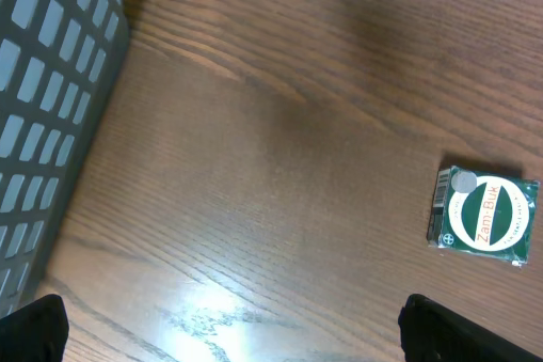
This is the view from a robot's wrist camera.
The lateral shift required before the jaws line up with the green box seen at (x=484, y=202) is 192 mm right.
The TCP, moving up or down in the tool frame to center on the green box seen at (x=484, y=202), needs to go 47 mm down.
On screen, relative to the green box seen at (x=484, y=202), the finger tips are lower.
